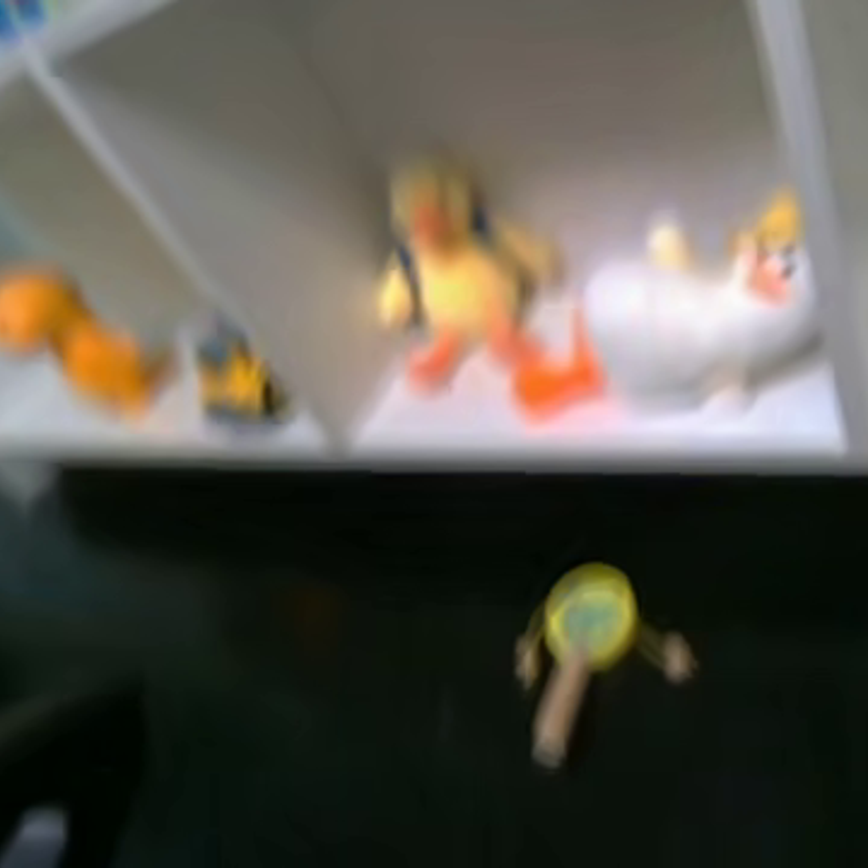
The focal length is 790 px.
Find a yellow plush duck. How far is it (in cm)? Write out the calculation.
Pixel: (468, 266)
Opposite edges: (390, 269), (538, 286)
Size in pixels = √((538 − 390)² + (286 − 269)²) = 149 px
Actual size ≈ 9.8 cm
Distance = focal length × actual size ÷ size in pixels = 790 × 9.8 ÷ 149 = 52.0 cm
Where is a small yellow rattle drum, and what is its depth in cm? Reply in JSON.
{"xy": [587, 625], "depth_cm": 42.9}
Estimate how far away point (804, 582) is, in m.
0.408
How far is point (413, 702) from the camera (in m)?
0.456
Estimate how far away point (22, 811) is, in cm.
7.5
